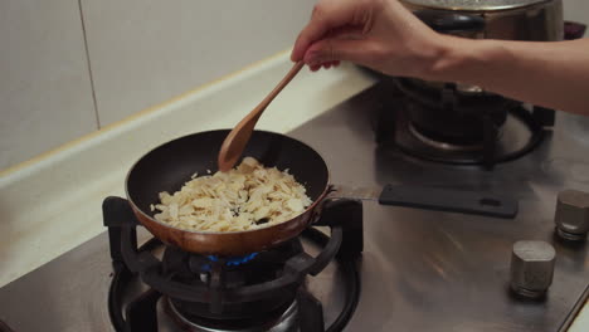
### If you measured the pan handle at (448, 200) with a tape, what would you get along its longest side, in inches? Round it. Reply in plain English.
The longest side of the pan handle at (448, 200) is approximately 5 in.

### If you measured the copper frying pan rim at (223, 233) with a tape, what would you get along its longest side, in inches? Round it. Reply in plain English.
The longest side of the copper frying pan rim at (223, 233) is approximately 8 in.

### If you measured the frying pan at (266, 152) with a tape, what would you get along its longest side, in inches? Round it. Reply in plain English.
The longest side of the frying pan at (266, 152) is approximately 16 in.

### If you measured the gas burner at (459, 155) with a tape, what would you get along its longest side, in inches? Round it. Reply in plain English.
The longest side of the gas burner at (459, 155) is approximately 8 in.

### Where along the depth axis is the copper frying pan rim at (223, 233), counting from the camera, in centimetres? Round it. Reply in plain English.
The z-distance from the camera to the copper frying pan rim at (223, 233) is 95 cm.

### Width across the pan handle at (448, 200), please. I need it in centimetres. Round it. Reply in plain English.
In reality, the pan handle at (448, 200) is 2 cm wide.

